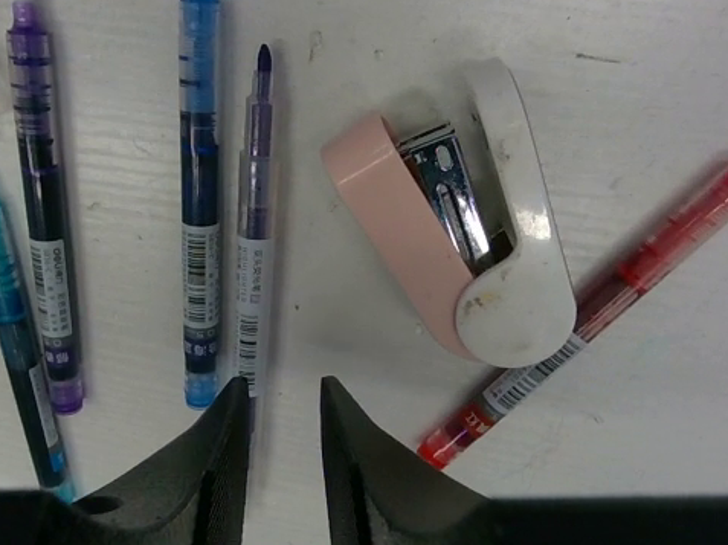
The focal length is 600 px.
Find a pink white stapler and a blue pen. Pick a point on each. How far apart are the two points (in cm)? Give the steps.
Pink white stapler: pixel (487, 283), depth: about 13.0 cm
Blue pen: pixel (199, 3), depth: about 13.0 cm
Gap in the image plane: about 8.8 cm
Depth gap = 13.0 - 13.0 = 0.0 cm
Total distance = sqrt(gap in the image plane^2 + depth gap^2) = sqrt(8.8^2 + 0.0^2) = 8.8 cm
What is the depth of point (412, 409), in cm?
17.8
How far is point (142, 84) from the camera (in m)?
0.146
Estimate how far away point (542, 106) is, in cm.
13.8
